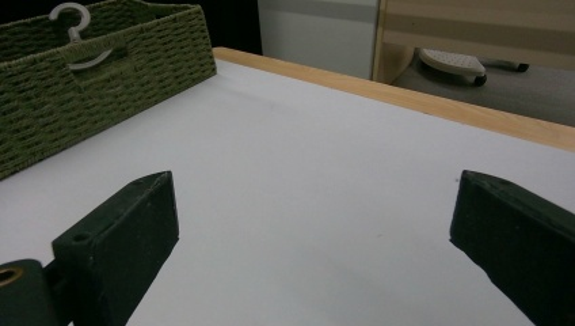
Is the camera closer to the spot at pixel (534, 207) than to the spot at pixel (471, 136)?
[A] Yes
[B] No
[A]

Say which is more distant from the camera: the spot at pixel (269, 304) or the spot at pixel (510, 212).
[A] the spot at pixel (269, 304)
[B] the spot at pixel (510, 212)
[A]

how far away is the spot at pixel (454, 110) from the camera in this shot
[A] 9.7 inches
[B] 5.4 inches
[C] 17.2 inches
[C]

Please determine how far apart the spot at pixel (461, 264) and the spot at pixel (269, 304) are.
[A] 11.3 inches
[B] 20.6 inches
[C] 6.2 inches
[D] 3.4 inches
[C]

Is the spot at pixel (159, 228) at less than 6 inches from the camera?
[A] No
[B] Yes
[B]

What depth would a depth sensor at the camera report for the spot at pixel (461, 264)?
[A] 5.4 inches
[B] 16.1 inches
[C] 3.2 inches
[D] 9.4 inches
[D]

